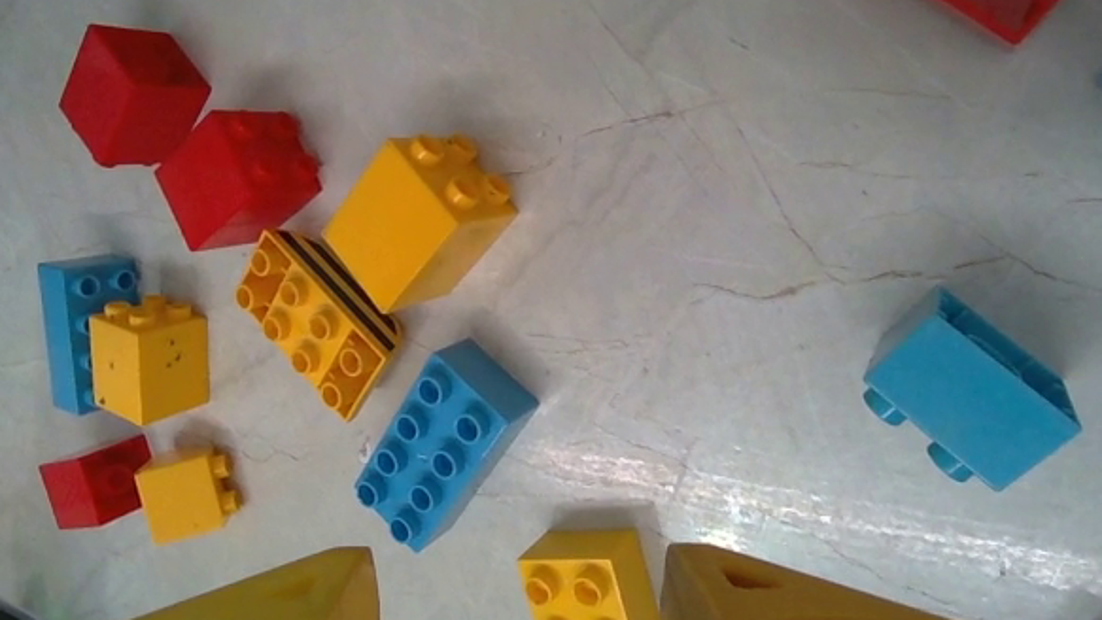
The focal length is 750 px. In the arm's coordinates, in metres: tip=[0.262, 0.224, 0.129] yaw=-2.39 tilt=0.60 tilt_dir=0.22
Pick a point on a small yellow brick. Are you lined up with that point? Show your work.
Small yellow brick: pixel (586, 586)
Going straight down, the gripper lands at: (744, 374)
Gap right in the picture ~ -0.036 m
Gap up in the picture ~ -0.062 m
Picture right, in the arm's axes = (cos(yaw), sin(yaw)) = (cos(-2.39), sin(-2.39)) = (-0.731, -0.683)
Picture up, in the arm's axes = (-sin(yaw), cos(yaw)) = (0.683, -0.731)
Move = gap right * picture right + gap up * picture up = -0.036 * (-0.731, -0.683) + (-0.062) * (0.683, -0.731) = (-0.016, 0.070) m
Goal = tip + move = (0.262, 0.224) + (-0.016, 0.070) = (0.246, 0.294) m
Distance to move = sqrt((-0.016)**2 + 0.070**2) = 0.072 m
Lined up (within 0.02 m)? 0.072 >= 0.02, so no
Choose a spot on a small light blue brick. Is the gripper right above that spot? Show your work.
Small light blue brick: pixel (465, 409)
Going straight down, the gripper lands at: (744, 374)
Gap right in the picture ~ -0.075 m
Gap up in the picture ~ -0.016 m
Picture right, in the arm's axes = (cos(yaw), sin(yaw)) = (cos(-2.39), sin(-2.39)) = (-0.731, -0.683)
Picture up, in the arm's axes = (-sin(yaw), cos(yaw)) = (0.683, -0.731)
Move = gap right * picture right + gap up * picture up = -0.075 * (-0.731, -0.683) + (-0.016) * (0.683, -0.731) = (0.044, 0.063) m
Goal = tip + move = (0.262, 0.224) + (0.044, 0.063) = (0.306, 0.287) m
Distance to move = sqrt(0.044**2 + 0.063**2) = 0.077 m
Lined up (within 0.02 m)? 0.077 >= 0.02, so no
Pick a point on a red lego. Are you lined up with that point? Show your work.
Red lego: pixel (133, 97)
Going straight down, the gripper lands at: (744, 374)
Gap right in the picture ~ -0.200 m
Gap up in the picture ~ 0.080 m
Picture right, in the arm's axes = (cos(yaw), sin(yaw)) = (cos(-2.39), sin(-2.39)) = (-0.731, -0.683)
Picture up, in the arm's axes = (-sin(yaw), cos(yaw)) = (0.683, -0.731)
Move = gap right * picture right + gap up * picture up = -0.200 * (-0.731, -0.683) + 0.080 * (0.683, -0.731) = (0.201, 0.078) m
Goal = tip + move = (0.262, 0.224) + (0.201, 0.078) = (0.463, 0.302) m
Distance to move = sqrt(0.201**2 + 0.078**2) = 0.216 m
Lined up (within 0.02 m)? 0.216 >= 0.02, so no
